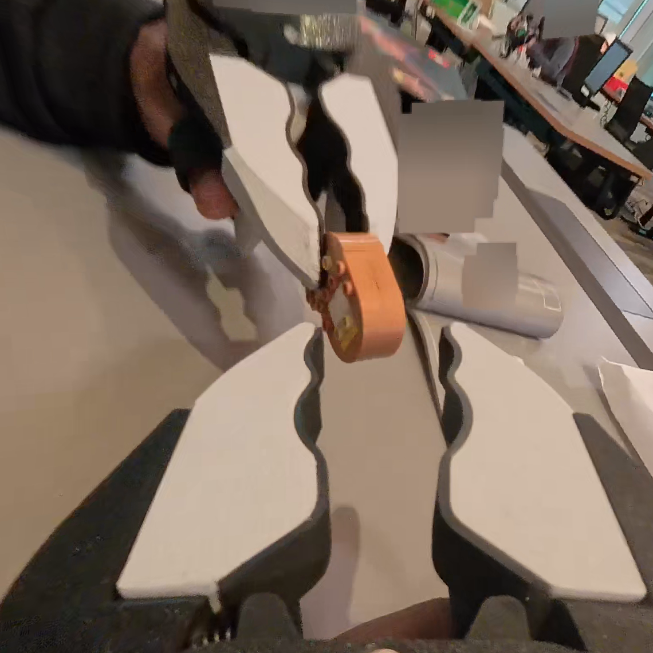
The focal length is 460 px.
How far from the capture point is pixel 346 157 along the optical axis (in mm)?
187

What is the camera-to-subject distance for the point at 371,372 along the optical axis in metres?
0.27

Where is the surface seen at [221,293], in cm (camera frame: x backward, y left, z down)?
(-26.8, 5.5, -1.7)

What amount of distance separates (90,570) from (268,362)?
2.10 inches

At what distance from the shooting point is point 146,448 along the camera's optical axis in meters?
0.09

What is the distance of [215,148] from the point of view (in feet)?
0.64

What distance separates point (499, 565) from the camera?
60mm

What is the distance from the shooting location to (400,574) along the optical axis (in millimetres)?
187

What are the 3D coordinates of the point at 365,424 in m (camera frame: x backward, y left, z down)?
(-0.238, -0.022, 0.052)

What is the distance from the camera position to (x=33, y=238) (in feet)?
0.81

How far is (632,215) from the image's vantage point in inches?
178.65
